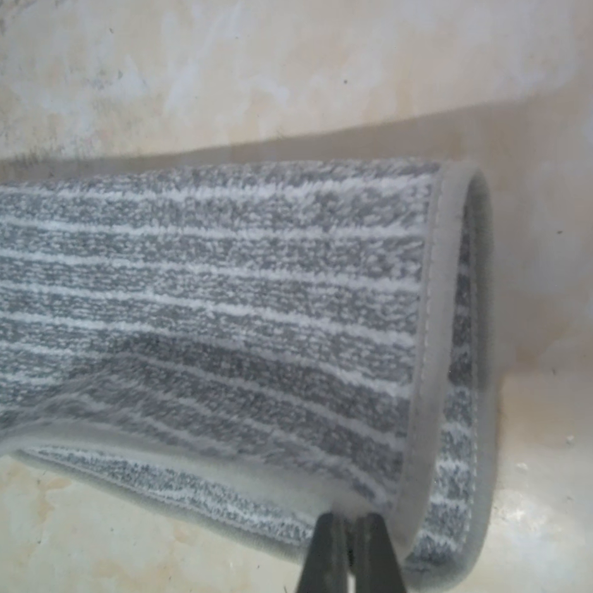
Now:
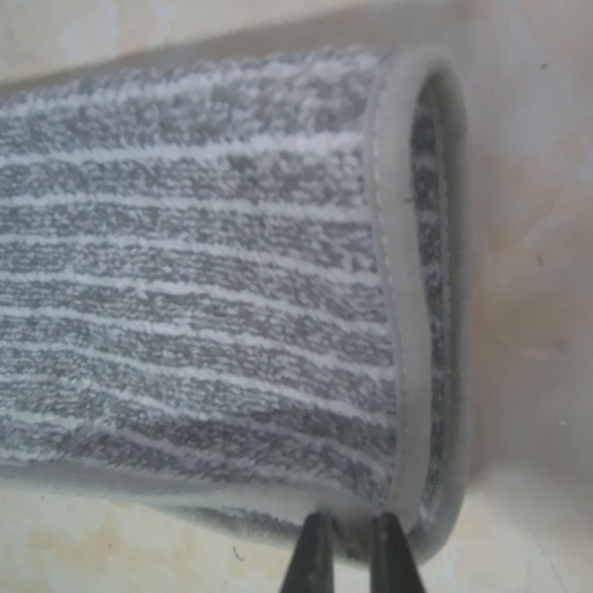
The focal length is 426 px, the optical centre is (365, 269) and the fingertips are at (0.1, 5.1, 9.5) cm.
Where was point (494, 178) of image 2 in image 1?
[520, 307]
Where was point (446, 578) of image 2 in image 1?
out of view
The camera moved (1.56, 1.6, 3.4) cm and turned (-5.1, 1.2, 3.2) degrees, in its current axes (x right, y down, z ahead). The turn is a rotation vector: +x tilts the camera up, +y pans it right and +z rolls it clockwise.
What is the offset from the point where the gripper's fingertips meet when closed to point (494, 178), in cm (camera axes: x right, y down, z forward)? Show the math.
In image 1: (520, 307)
Lens distortion: small, but non-square pixels can throw off triangulation
Depth ≈ 9.8 cm
Right of the camera ≈ 3.0 cm
Down from the camera ≈ -1.9 cm
Offset = (right, down, depth) - fingertips = (3.0, -1.9, 9.8) - (0.1, 5.1, 9.5) = (2.9, -7.0, 0.3) cm
Would closing now pinch that exact spot? no
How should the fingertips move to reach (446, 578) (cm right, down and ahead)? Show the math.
In image 1: out of view, so can't triangulate
Depth ≈ 11.8 cm
Right of the camera ≈ 2.2 cm
Down from the camera ≈ 8.0 cm
Offset = (right, down, depth) - fingertips = (2.2, 8.0, 11.8) - (0.1, 5.1, 9.5) = (2.1, 2.9, 2.3) cm
Would closing now pinch that exact spot? no
